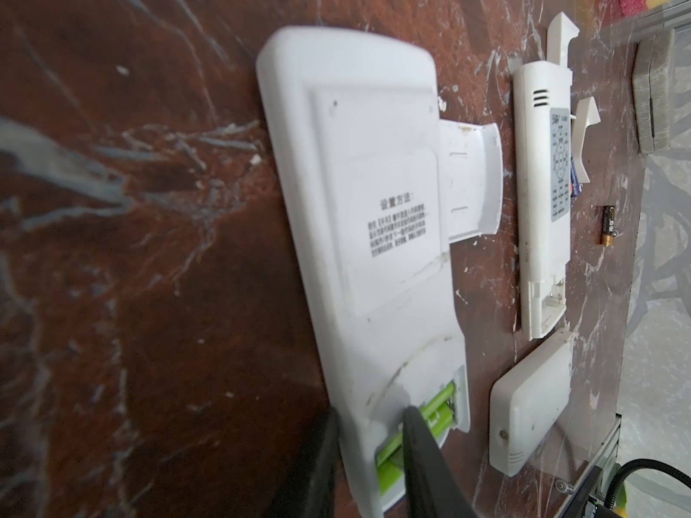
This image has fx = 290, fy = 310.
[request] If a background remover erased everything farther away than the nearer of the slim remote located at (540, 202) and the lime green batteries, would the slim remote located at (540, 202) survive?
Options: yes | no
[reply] no
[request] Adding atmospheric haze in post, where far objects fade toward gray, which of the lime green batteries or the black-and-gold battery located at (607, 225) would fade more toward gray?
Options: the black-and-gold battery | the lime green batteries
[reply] the black-and-gold battery
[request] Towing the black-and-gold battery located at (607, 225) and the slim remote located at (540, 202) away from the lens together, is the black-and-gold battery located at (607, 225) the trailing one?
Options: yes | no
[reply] no
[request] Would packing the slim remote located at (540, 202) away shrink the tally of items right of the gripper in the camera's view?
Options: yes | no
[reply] yes
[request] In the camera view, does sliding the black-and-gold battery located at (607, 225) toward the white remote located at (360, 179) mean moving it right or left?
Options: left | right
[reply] left
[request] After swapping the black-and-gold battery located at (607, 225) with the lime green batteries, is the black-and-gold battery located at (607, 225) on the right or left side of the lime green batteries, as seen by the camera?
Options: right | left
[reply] left
